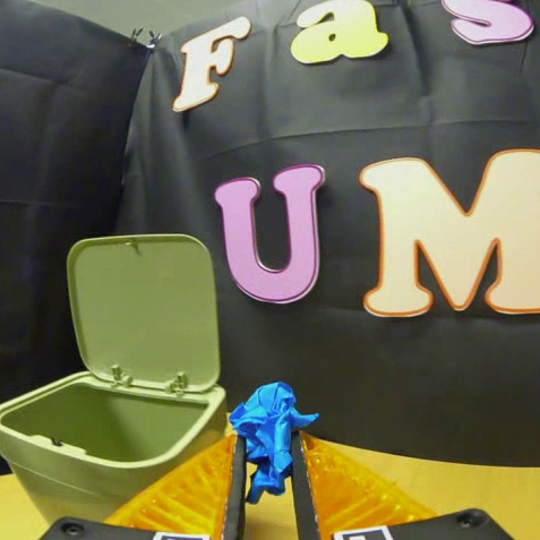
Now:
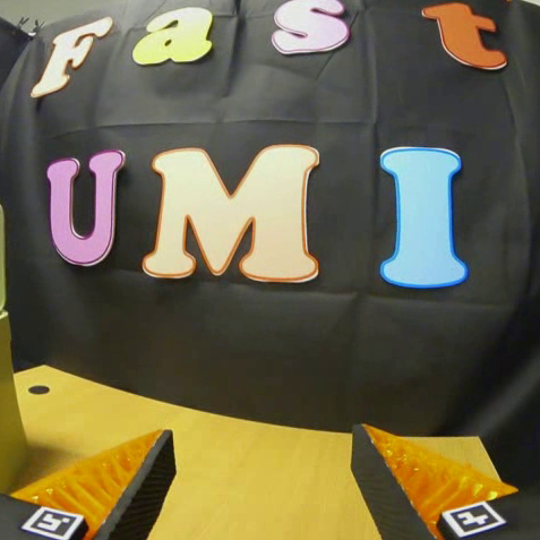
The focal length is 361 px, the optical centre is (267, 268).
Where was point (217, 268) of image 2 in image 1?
[460, 302]
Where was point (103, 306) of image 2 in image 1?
[302, 352]
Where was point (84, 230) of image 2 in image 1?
[276, 262]
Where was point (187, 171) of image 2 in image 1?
[406, 186]
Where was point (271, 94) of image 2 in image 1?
[476, 90]
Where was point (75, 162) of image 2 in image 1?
[253, 182]
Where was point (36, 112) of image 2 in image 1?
[184, 128]
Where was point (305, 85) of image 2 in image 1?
[510, 79]
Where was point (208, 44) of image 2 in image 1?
[383, 36]
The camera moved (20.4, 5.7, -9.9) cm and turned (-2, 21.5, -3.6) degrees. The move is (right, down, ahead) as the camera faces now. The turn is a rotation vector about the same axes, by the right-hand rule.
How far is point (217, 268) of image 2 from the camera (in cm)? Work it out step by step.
Same point in image 1: (460, 302)
Lens distortion: too large to triangulate
Estimated depth ≈ 72.6 cm
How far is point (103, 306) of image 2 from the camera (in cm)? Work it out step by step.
Same point in image 1: (302, 352)
Lens distortion: too large to triangulate
Estimated depth ≈ 78.7 cm
